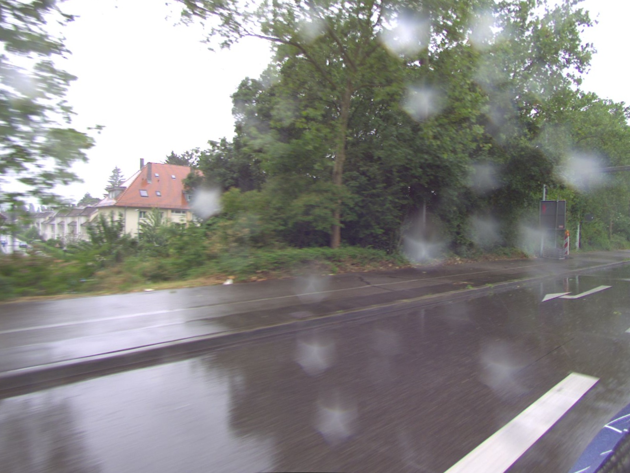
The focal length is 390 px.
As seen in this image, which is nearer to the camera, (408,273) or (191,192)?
(408,273)

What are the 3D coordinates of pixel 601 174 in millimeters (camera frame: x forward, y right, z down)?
(32090, 23031, -4842)

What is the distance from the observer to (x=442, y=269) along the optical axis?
13.9 metres

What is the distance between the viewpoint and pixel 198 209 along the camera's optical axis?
2150cm

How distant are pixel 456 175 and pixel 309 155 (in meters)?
5.07

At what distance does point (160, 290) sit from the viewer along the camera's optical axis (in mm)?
8054

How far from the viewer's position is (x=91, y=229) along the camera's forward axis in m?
24.1

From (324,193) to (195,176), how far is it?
12353 millimetres

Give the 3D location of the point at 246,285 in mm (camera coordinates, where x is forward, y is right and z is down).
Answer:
(9232, -1623, 1114)

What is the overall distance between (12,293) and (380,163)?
11035mm

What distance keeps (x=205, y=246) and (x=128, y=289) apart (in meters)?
2.65

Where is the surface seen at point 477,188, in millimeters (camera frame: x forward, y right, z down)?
(18170, 7450, -2120)

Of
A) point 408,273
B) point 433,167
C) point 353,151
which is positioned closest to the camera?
point 408,273

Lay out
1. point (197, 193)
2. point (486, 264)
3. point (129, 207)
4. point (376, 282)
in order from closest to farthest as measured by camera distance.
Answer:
point (376, 282) → point (486, 264) → point (197, 193) → point (129, 207)

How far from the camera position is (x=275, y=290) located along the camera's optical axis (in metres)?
8.60

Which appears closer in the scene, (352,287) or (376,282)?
(352,287)

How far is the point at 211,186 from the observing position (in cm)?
2203

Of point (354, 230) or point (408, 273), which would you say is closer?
point (408, 273)

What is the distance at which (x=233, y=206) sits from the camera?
11387mm

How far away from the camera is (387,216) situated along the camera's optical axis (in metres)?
13.7

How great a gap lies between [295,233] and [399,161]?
13.5 feet

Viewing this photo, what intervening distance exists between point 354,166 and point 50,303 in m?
10.8

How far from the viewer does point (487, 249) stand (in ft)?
68.5
